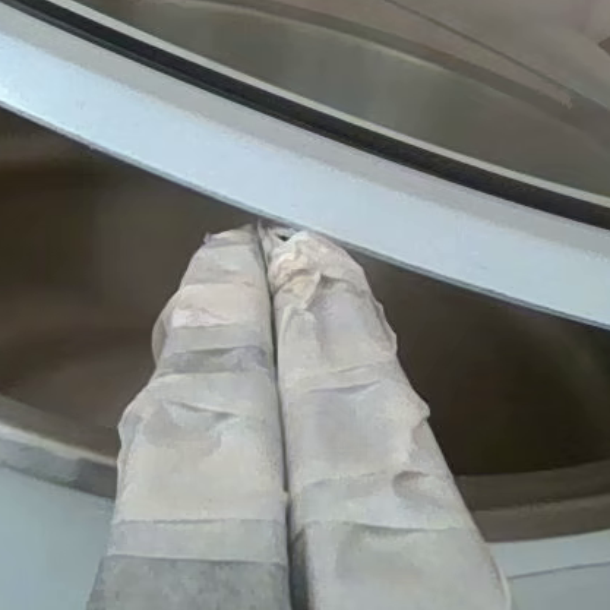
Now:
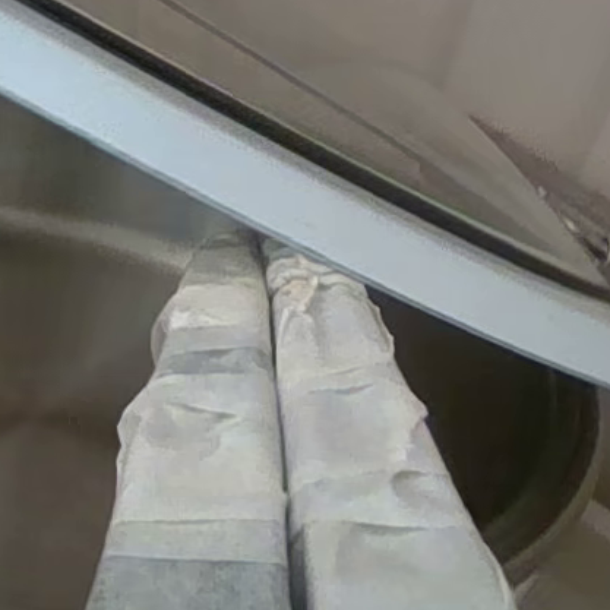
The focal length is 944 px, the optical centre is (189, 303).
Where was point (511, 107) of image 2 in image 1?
out of view
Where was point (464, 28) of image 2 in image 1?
out of view
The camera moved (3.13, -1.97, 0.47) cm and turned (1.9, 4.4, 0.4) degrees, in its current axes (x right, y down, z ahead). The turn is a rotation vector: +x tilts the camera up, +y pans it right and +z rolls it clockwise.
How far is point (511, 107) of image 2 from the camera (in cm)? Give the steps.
Same point in image 1: out of view, so can't triangulate
Estimated depth: about 40.1 cm
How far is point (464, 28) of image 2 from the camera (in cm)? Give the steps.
Same point in image 1: out of view, so can't triangulate
Estimated depth: about 41.6 cm
